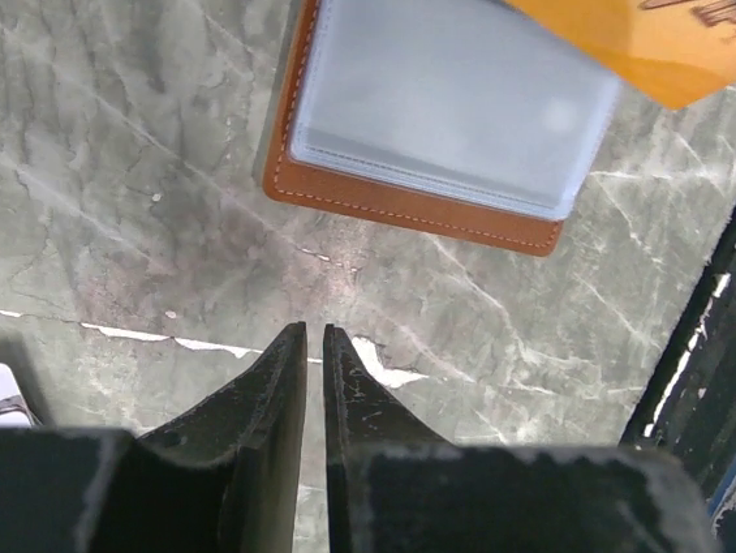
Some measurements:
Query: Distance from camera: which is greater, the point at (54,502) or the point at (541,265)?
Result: the point at (541,265)
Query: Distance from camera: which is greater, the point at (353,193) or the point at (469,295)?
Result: the point at (469,295)
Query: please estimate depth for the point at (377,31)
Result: 148 mm
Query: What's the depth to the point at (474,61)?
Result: 159 mm
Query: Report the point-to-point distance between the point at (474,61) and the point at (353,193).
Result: 50 mm
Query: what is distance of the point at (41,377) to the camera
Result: 164 mm
